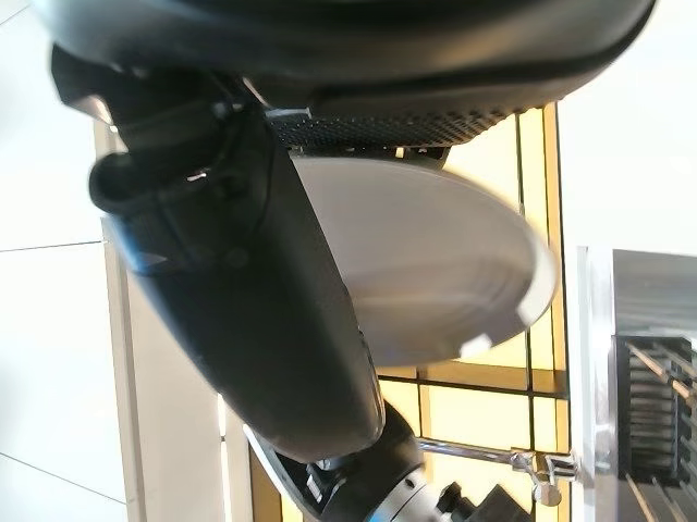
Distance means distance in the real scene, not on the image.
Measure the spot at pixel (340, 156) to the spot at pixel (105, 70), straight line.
I get 74 mm.

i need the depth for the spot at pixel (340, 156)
112 mm, roughly.

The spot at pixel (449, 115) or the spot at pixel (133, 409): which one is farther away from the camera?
I think the spot at pixel (133, 409).

